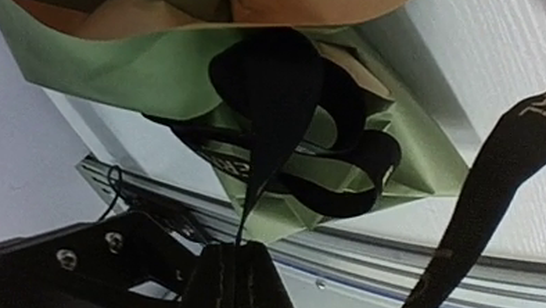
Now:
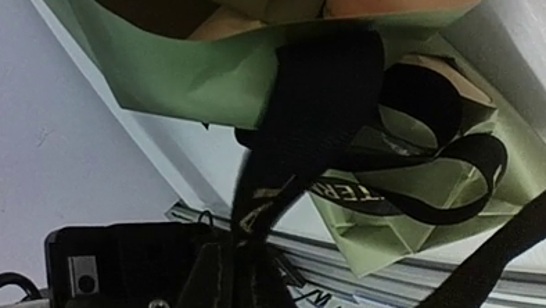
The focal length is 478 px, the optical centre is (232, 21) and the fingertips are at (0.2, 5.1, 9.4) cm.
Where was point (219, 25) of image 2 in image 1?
[123, 3]
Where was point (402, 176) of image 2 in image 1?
[299, 159]
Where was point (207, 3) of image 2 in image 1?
out of view
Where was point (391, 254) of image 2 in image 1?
[291, 226]
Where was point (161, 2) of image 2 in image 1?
out of view
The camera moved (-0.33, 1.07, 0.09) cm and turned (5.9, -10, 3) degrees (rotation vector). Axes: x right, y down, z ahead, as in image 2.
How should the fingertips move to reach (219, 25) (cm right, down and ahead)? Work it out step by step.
Same point in image 1: (123, 3)
Lens distortion: small
Without the rotation = (123, 3) rotated by (-5.9, 10, -3) degrees = (209, 56)
Shift in y = 56 - 25 = 31 px
Pixels from centre = 56 - 21 = 35 px
Depth = (focal length * move down - pixels from centre * move ahead) / shift = (478 * 1.07 - 35 * 0.09) / 31 = (511.46 - 3.15) / 31 = 508.31 / 31 = 16.4 cm
Right of the camera = (x - centre x) * depth / focal length = (219 - 232) * 16.4 / 478 = -0.4 cm
Down from the camera = (y - centre y) * depth / focal length = (25 - 21) * 16.4 / 478 = 0.1 cm
Offset = (right, down, depth) - fingertips = (-0.4, 0.1, 16.4) - (0.2, 5.1, 9.4) = (-0.6, -5.0, 7.0) cm
Between the fingers? no
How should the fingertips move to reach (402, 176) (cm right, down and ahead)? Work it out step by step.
Same point in image 1: (299, 159)
Lens distortion: too large to triangulate
Estimated depth: about 16.7 cm
Right of the camera: about 6.4 cm
Down from the camera: about 5.9 cm
Offset = (right, down, depth) - fingertips = (6.4, 5.9, 16.7) - (0.2, 5.1, 9.4) = (6.2, 0.8, 7.3) cm
Between the fingers? no
